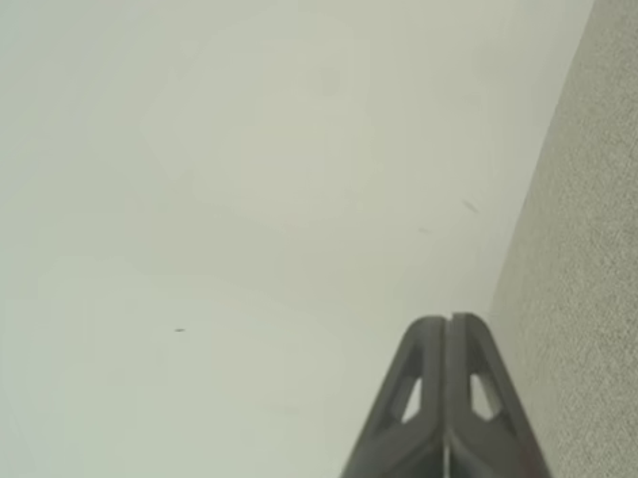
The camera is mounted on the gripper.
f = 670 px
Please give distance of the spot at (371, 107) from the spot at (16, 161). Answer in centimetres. Just about 27.1 cm.
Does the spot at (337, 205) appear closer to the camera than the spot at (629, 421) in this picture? No.
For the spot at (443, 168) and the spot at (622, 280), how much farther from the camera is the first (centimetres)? Just about 28.2 cm.
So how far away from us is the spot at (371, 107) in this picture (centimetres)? 56.4 cm or so.
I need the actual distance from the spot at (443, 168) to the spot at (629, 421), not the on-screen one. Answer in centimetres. The distance is about 35.0 cm.
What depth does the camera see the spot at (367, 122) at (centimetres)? Depth: 56.7 cm.
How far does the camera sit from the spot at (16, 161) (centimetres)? Looks like 56.8 cm.
